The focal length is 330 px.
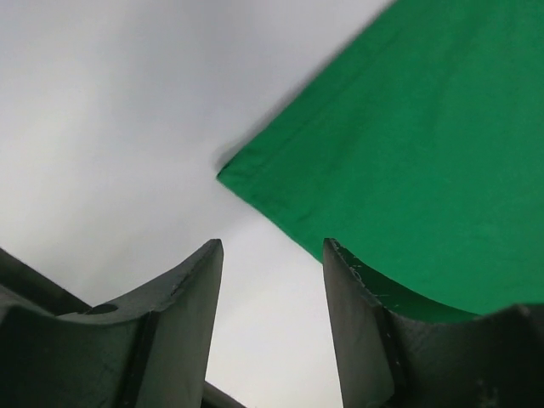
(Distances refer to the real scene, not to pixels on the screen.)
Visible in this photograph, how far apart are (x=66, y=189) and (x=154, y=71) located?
83 millimetres

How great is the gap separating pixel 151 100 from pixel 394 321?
159 millimetres

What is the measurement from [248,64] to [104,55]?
70 mm

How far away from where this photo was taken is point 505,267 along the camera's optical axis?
282mm

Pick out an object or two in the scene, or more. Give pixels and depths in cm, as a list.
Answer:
- green cloth (408, 144): 21.3 cm

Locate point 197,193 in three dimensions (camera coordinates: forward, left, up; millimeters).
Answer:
(199, 46, 7)

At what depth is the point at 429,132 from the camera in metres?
0.212

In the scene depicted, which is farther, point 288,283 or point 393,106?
point 288,283

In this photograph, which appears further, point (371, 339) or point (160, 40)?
point (160, 40)

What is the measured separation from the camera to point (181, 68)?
16.8cm

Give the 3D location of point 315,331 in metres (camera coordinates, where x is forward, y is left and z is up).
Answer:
(0.266, -0.033, -0.103)

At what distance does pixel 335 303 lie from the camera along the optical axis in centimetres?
12.1

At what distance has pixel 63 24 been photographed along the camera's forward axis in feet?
0.492

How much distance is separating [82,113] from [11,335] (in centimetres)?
16.1

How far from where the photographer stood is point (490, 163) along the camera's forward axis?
232 mm

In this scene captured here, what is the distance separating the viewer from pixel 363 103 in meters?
0.193

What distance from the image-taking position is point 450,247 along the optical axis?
0.260 metres
